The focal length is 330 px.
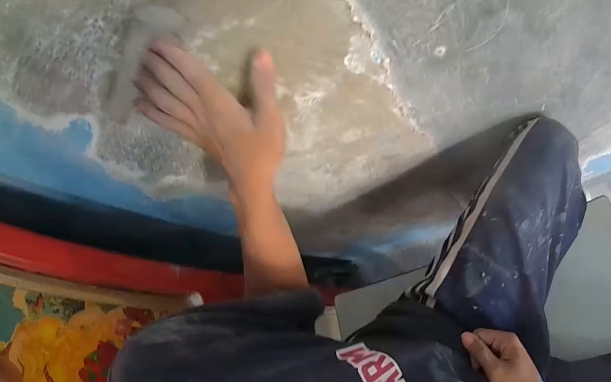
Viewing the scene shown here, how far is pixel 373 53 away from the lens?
0.287 metres

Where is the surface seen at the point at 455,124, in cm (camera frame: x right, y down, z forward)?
(20.4, -9.6, 41.5)

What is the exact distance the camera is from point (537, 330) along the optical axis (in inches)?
12.58

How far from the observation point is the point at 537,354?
0.313 metres

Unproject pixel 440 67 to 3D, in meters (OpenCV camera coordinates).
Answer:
(0.139, -0.135, 0.310)

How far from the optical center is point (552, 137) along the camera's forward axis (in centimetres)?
35.1

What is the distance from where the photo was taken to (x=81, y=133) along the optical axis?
11.68 inches

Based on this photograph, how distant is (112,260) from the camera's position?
1.519 ft

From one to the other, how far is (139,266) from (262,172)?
0.956 ft

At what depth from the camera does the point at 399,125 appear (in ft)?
1.316

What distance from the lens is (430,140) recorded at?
1.455 ft

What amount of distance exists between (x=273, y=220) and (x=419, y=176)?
32.4 centimetres

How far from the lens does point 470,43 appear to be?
0.905 feet

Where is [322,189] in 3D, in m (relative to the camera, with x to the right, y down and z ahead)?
(0.028, -0.003, 0.531)
